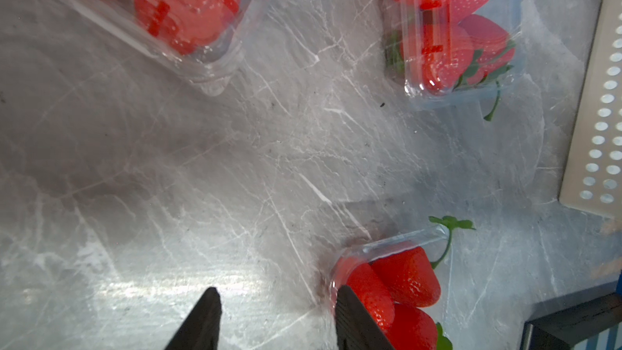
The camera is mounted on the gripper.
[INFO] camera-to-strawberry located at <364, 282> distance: 168 mm
